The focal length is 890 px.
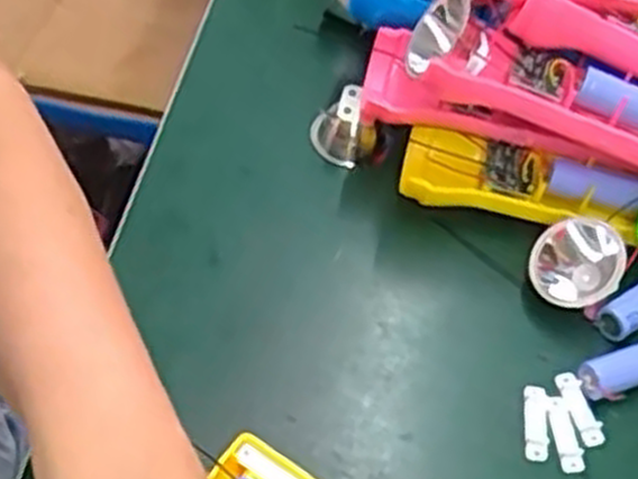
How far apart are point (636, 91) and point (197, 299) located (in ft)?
0.753

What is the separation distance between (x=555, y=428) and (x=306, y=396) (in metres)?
0.113

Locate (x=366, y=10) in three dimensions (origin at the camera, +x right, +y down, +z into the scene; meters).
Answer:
(0.026, -0.119, 0.488)

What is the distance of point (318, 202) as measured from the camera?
47.3 centimetres

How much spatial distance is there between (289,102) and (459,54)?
0.362ft

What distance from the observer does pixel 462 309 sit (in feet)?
1.422

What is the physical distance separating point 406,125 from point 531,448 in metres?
0.179

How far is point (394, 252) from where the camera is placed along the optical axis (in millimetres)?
456

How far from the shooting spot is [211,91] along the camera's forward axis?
0.516m

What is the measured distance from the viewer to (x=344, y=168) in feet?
1.589

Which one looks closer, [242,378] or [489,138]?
[242,378]

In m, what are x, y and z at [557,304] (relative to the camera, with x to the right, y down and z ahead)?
(0.115, 0.031, 0.423)

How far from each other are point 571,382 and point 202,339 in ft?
0.565

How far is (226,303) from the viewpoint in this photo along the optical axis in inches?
16.79

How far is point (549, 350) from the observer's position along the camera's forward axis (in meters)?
0.420

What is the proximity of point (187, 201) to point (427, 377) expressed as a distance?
15.2cm

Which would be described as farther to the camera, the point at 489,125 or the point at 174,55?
the point at 174,55

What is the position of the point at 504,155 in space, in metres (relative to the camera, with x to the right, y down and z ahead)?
(0.096, -0.042, 0.463)

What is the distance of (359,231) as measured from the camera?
1.519 feet

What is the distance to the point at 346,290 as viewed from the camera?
0.435m

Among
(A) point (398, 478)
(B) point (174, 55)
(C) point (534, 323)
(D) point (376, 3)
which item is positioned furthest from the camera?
(B) point (174, 55)

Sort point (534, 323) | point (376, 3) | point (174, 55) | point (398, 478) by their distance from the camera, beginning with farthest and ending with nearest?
point (174, 55) → point (376, 3) → point (534, 323) → point (398, 478)
